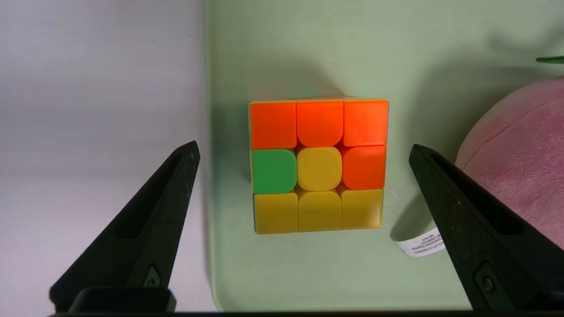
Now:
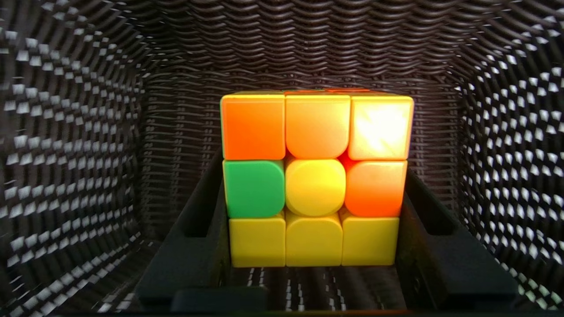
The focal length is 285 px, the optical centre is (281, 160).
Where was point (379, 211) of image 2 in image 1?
moved
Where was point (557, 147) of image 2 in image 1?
out of view
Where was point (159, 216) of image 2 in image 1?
out of view
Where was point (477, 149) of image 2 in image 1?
out of view
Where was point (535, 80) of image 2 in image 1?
out of view
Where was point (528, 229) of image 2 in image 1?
out of view
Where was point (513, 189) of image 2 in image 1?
out of view
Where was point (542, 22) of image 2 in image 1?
out of view
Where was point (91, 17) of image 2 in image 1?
out of view
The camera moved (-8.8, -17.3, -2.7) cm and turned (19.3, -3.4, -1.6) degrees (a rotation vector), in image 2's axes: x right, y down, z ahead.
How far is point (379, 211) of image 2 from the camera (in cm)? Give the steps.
Same point in image 1: it moved, so can't triangulate
Depth ≈ 9.7 cm
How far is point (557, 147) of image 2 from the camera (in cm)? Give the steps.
Same point in image 1: out of view, so can't triangulate
Depth ≈ 14.4 cm
